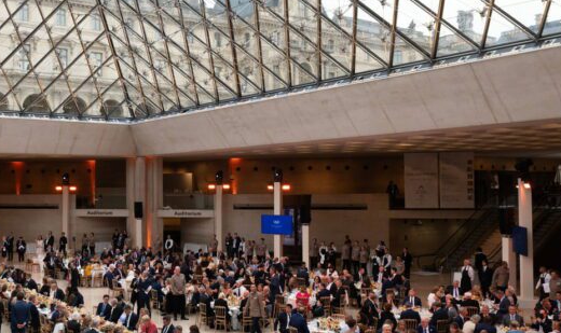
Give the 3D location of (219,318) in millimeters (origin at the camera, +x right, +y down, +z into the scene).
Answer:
(-1575, 3904, 17925)

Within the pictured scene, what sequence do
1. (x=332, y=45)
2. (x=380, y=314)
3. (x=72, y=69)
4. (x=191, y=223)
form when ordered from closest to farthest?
(x=380, y=314) < (x=332, y=45) < (x=72, y=69) < (x=191, y=223)

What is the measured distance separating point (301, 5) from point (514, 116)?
27.0ft

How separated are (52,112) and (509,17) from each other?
2196 cm

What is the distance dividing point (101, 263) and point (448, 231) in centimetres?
1677

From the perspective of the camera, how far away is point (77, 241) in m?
37.9

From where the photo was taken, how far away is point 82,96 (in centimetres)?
3248

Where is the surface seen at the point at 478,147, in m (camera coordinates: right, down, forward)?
(7.93, -0.80, 28.42)

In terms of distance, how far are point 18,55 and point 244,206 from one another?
46.2 ft

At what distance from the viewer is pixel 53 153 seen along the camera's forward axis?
32.6m

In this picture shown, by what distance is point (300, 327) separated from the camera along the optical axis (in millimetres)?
15104

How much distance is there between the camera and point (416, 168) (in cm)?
3031

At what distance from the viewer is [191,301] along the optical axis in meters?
20.0

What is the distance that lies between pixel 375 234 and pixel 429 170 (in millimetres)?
5505

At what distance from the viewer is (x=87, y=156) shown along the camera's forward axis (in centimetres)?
3517

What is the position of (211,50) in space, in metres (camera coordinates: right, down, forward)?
(-2.73, -4.65, 27.38)

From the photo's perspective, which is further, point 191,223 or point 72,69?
point 191,223

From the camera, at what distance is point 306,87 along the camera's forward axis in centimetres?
2414

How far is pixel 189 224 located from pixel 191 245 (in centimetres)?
140

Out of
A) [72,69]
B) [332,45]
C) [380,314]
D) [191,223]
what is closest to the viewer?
[380,314]

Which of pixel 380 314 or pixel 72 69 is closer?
pixel 380 314

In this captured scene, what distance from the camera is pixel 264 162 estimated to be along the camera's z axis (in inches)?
1521

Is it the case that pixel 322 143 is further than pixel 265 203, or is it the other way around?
pixel 265 203
